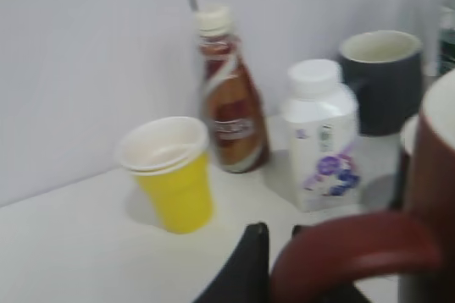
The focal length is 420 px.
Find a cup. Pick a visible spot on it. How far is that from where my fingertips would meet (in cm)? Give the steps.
Where the fingertips would meet: at (277, 253), depth ≈ 12.0 cm
Cup: at (164, 152), depth ≈ 36.9 cm
Ahead = object depth - fingertip depth = 36.9 - 12.0 = 24.9 cm
Right of the fingertips ≈ -9.5 cm
Down from the fingertips ≈ -2.3 cm
Total distance = √(ahead² + right² + down²) = √(24.9² + (-9.5)² + (-2.3)²) = 26.7 cm
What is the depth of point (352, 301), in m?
0.079
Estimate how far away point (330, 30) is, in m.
0.482
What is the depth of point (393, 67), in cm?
39.3
